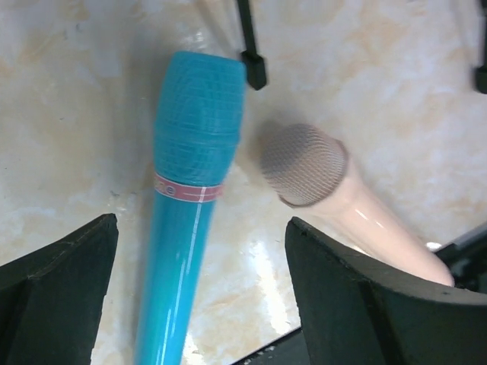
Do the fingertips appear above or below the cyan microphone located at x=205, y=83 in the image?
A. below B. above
A. below

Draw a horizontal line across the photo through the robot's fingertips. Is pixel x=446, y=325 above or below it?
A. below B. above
A. below

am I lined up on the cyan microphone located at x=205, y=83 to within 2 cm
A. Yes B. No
B. No

